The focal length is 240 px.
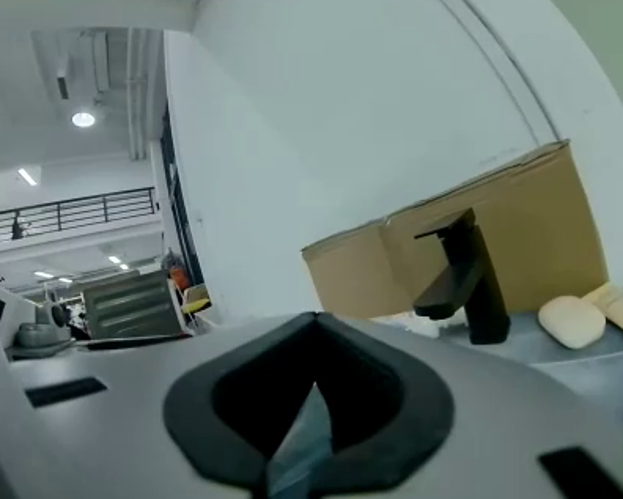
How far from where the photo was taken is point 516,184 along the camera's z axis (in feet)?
0.766

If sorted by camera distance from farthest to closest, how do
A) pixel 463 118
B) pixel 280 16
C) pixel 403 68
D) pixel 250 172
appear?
1. pixel 250 172
2. pixel 280 16
3. pixel 403 68
4. pixel 463 118

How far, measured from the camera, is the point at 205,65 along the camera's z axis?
3.528 ft

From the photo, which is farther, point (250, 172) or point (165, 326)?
point (165, 326)

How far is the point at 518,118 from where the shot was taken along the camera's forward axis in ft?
0.741

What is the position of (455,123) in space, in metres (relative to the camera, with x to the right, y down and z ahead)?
(0.224, -0.187, 0.296)

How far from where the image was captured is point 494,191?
0.848 ft

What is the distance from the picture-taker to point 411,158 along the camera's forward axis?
0.374 m

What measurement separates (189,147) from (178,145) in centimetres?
50.1

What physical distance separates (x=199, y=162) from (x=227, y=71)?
765 mm

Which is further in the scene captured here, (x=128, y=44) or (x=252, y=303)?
(x=128, y=44)

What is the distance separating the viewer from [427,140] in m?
0.342

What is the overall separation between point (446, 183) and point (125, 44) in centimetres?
507.8

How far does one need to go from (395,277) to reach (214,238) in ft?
4.372

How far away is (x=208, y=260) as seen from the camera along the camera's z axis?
182.1 cm

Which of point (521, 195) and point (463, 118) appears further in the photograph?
point (463, 118)

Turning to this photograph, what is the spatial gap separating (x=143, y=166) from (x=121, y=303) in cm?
598.1

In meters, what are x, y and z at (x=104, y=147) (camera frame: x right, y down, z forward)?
(-5.246, -2.289, 4.537)

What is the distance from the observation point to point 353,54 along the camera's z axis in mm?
388

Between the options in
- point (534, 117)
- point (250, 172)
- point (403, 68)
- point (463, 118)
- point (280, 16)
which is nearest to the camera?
point (534, 117)

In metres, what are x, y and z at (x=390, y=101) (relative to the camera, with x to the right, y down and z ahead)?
(0.147, -0.267, 0.367)

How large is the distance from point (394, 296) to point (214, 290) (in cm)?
173.8

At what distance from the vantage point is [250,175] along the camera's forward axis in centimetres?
88.3
